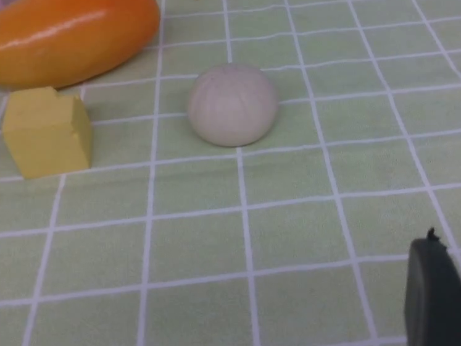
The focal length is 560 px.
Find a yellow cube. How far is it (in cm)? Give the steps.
Location: (48, 132)
Endpoints: (40, 88), (54, 174)
Apparent size = √((54 - 40)² + (174 - 88)²) = 87 px
Real size ≈ 4.8 cm
Distance = focal length · real size / apparent size = 560 · 4.8 / 87 = 30.9 cm
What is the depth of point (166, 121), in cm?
34.2
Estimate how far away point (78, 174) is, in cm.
31.3
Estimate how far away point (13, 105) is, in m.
0.30
